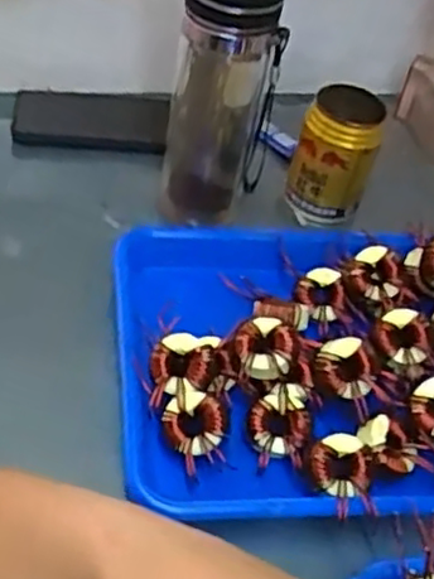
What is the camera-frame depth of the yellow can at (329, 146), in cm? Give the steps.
Edges: (355, 85), (314, 225)
True span across the view ≈ 12.0 cm
Span in pixels = √((355 − 314)² + (225 − 85)²) = 146 px
Focal length ≈ 780 px
Depth = focal length × true span / span in pixels = 780 × 12.0 / 146 = 64.1 cm
